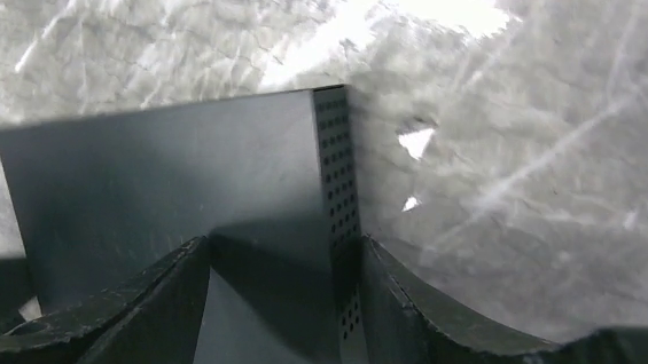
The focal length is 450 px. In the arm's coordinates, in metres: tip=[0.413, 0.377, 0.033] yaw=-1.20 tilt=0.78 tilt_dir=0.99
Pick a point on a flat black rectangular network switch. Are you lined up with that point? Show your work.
Flat black rectangular network switch: pixel (164, 183)
Where the gripper would land if lowered vertically: (282, 248)
Gap right in the picture ~ -0.040 m
Gap up in the picture ~ 0.020 m
Picture right, in the arm's axes = (cos(yaw), sin(yaw)) = (cos(-1.20), sin(-1.20)) = (0.362, -0.932)
Picture up, in the arm's axes = (-sin(yaw), cos(yaw)) = (0.932, 0.362)
Move = gap right * picture right + gap up * picture up = -0.040 * (0.362, -0.932) + 0.020 * (0.932, 0.362) = (0.004, 0.045) m
New position = tip + move = (0.413, 0.377) + (0.004, 0.045) = (0.417, 0.422) m
Length of the move = sqrt(0.004**2 + 0.045**2) = 0.045 m
Lined up (within 0.02 m)? 0.045 >= 0.02, so no
